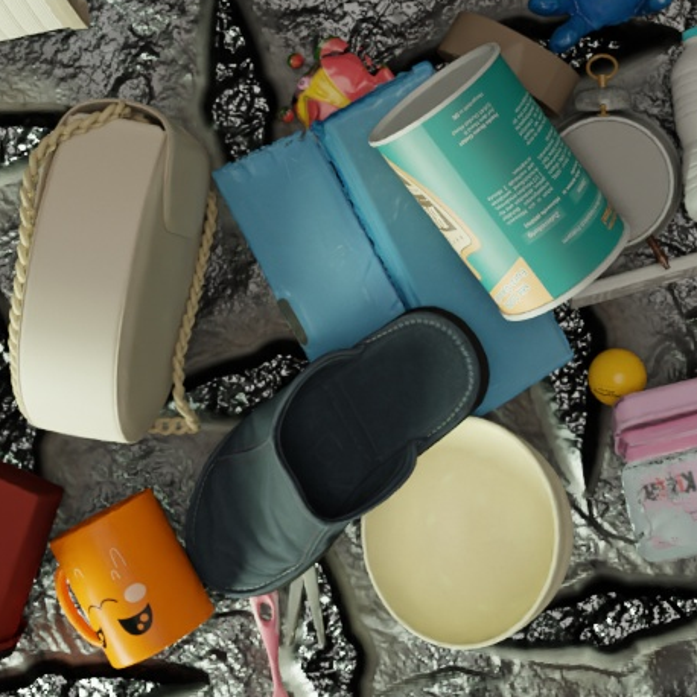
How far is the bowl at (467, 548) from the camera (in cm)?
94.2
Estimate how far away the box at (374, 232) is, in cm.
94.3
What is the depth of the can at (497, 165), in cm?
87.8
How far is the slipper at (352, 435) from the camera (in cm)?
92.0
